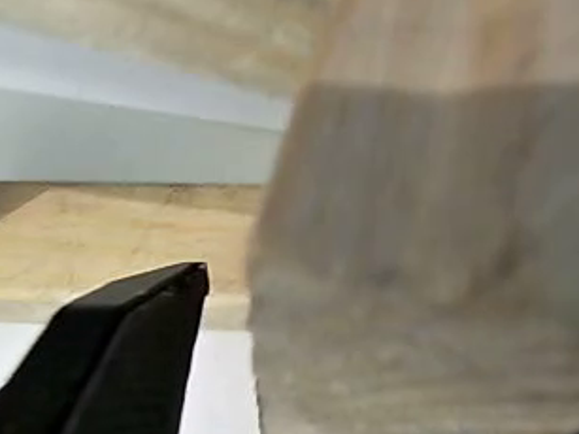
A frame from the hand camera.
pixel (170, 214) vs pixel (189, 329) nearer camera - pixel (189, 329)
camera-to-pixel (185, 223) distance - 17.6 cm
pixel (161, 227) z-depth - 17.6 cm
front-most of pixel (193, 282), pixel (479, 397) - pixel (479, 397)
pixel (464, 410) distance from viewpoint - 6.5 cm
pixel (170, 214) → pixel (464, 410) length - 13.0 cm
